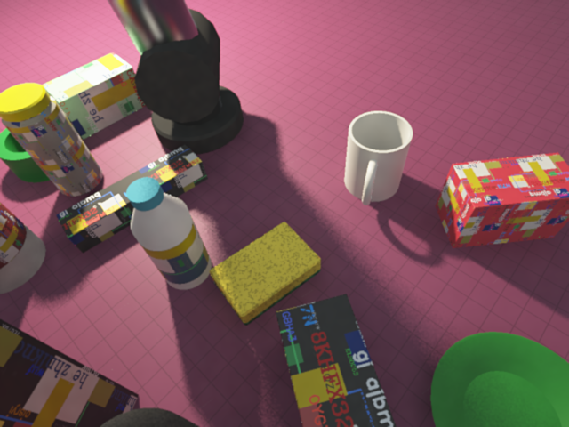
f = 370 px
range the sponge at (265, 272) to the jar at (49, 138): 31.4 centimeters.
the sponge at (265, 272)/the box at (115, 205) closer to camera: The sponge.
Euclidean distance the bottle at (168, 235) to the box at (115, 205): 16.2 centimeters.
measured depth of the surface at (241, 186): 52.6 centimeters.
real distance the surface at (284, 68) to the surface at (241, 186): 29.7 centimeters.
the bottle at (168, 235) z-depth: 35.3 centimeters.
